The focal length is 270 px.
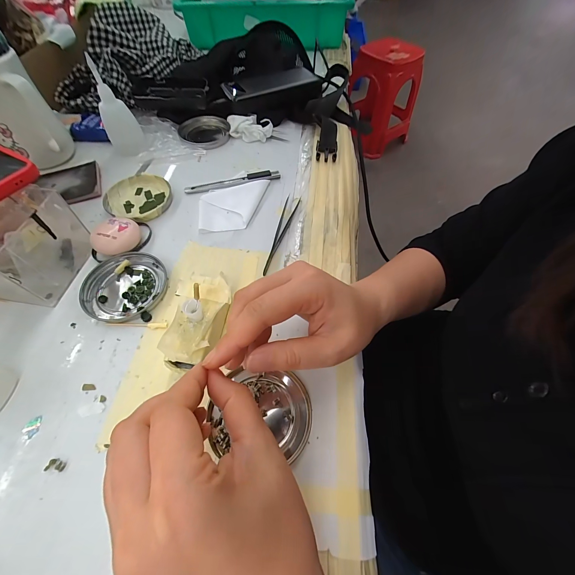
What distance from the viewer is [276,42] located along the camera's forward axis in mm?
474

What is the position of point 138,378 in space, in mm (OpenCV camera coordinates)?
(-127, 77, 228)

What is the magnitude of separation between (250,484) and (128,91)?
53.2 cm

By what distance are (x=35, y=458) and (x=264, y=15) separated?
0.775 meters

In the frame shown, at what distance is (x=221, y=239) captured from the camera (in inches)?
12.25

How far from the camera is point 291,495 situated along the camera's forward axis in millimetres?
126

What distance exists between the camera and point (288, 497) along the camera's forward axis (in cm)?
12.4

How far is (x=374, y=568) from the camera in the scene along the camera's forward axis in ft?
0.574

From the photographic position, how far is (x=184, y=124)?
1.396 ft

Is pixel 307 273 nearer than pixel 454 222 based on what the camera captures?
Yes

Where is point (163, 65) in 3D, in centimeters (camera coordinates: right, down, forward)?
(-21.1, -37.7, 45.5)

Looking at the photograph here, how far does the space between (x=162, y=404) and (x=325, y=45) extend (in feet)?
2.533

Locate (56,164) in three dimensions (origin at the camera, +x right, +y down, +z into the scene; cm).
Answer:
(-31.3, -16.7, 36.4)

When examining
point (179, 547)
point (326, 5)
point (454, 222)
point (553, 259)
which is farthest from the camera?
point (326, 5)

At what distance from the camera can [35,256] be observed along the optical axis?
23.5cm

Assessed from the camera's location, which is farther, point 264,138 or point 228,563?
point 264,138

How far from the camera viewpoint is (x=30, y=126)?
322mm

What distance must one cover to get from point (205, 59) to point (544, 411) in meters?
0.665

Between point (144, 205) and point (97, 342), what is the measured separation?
180 millimetres

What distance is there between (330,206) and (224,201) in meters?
0.133

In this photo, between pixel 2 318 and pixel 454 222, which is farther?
pixel 454 222

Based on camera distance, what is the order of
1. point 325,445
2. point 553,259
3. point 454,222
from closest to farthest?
point 553,259 → point 325,445 → point 454,222

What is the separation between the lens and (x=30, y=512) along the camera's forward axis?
0.180 m
